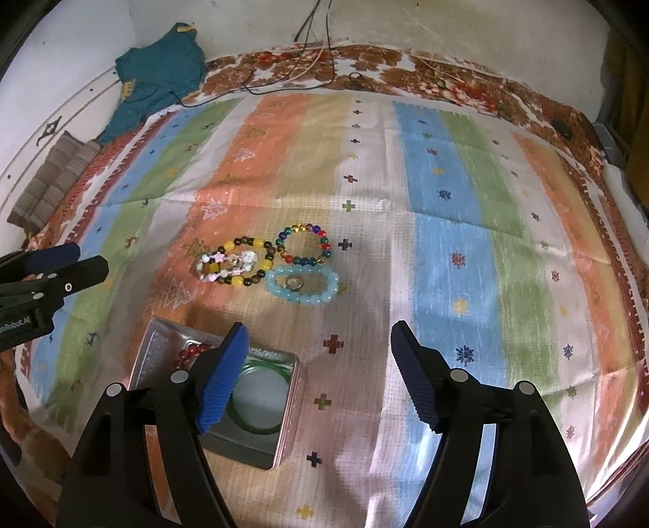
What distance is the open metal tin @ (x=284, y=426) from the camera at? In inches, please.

About 5.6 in.

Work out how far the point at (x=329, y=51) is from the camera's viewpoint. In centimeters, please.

About 63.2 cm.

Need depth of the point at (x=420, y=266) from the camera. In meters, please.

About 0.269 m.

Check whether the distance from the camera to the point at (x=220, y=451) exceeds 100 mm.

Yes.

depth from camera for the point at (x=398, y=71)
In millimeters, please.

About 568 mm.

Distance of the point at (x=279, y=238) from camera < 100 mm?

No.

